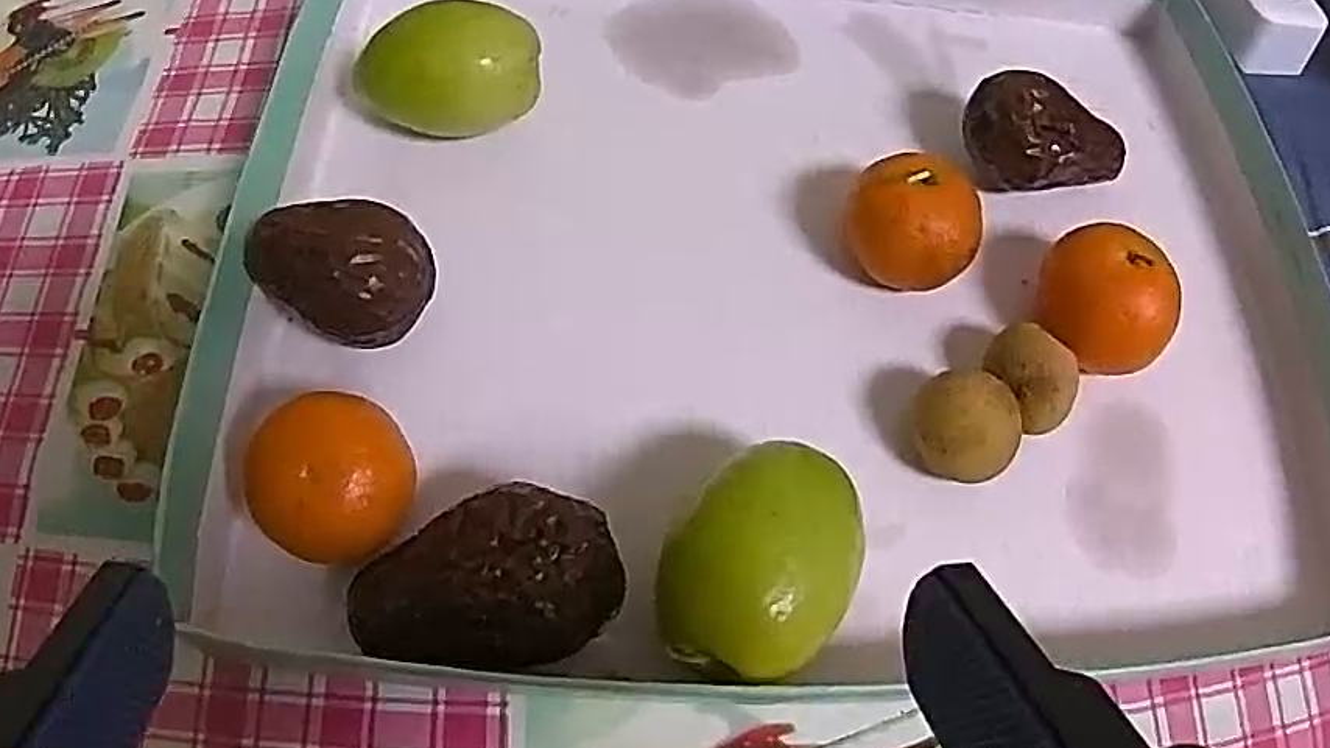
1. If the gripper is at the image centre, which way, left or right, must it move in the image to get away from the similar fruit near (323, 465)?
right
2. Moving the similar fruit near (323, 465) the least distance sideways to touch a side border, which border, left or right, would it touch?
left
